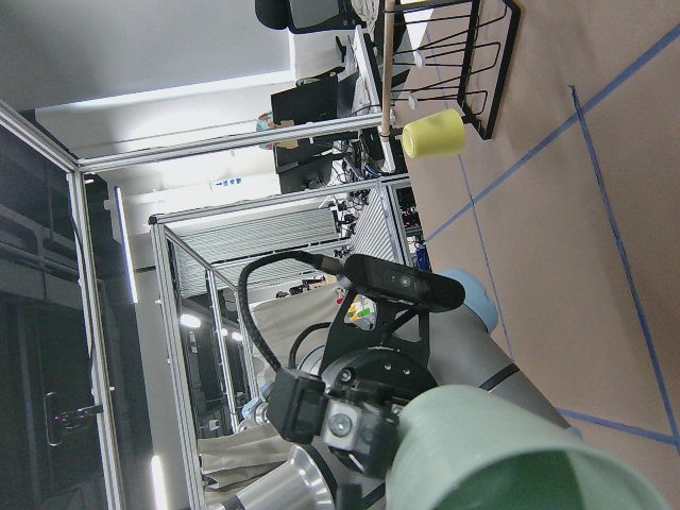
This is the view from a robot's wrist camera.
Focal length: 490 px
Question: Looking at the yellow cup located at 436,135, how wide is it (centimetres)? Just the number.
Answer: 6.5

